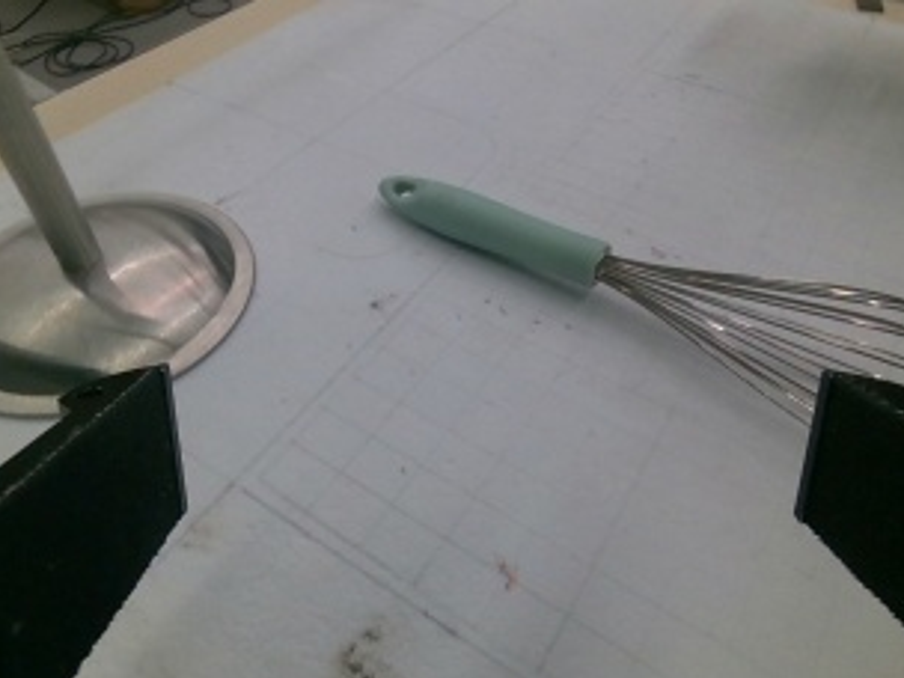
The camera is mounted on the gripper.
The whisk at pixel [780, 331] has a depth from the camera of 0.296 m.
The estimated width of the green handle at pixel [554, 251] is 0.023 m.
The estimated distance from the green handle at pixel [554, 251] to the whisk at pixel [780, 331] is 0.110 m.
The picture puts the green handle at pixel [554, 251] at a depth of 0.300 m.
